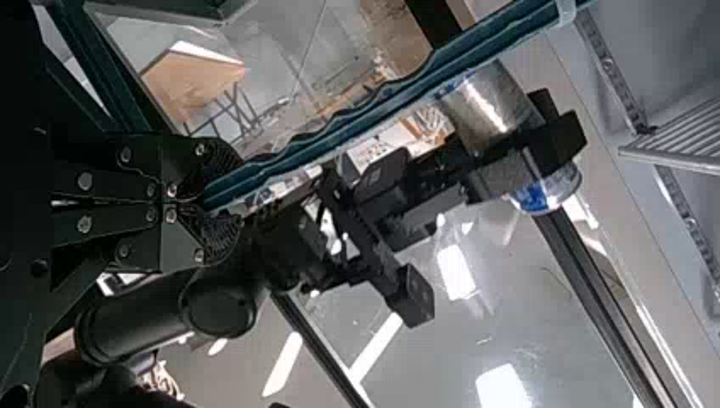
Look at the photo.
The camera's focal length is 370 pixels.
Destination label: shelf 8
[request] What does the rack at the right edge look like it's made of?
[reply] Metal wire or bars
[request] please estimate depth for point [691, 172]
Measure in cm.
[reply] Approx. 44.3 centimetres
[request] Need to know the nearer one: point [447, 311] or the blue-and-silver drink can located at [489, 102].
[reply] The blue-and-silver drink can located at [489, 102]
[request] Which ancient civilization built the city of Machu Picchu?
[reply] The Inca
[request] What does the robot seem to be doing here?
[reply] Moving a drink can
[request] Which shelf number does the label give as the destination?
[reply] The label gives shelf 8.
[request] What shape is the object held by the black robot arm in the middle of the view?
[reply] It is shaped like a cylinder.
